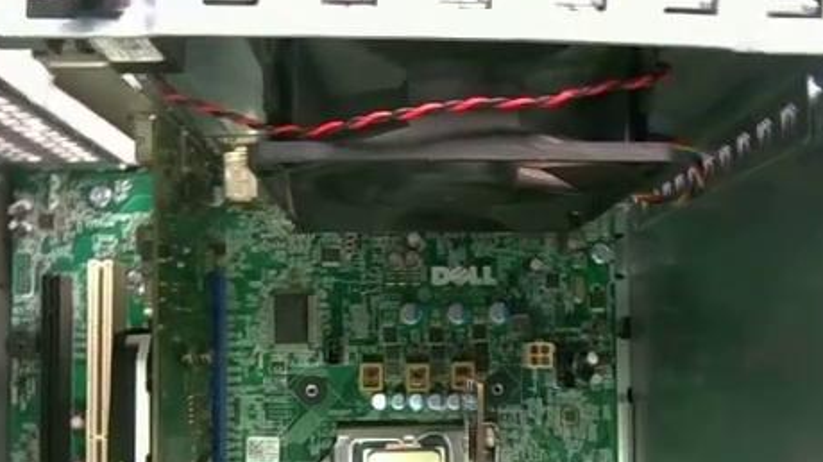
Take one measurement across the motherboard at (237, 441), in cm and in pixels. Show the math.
Actual span: about 24.3 cm
Endpoints: (9, 444), (614, 438)
Span in pixels = sqrt((614 - 9)^2 + (444 - 438)^2) = 605 px
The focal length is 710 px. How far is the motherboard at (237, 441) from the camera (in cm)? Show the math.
Depth = focal length * actual span / span in pixels = 710 * 24.3 / 605 = 28.5 cm
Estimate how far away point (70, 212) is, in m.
0.284
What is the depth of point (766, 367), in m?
0.190
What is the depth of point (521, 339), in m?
0.292
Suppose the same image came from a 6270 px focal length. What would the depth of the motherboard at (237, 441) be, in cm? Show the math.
Depth = focal length * actual span / span in pixels = 6270 * 24.3 / 605 = 251.8 cm
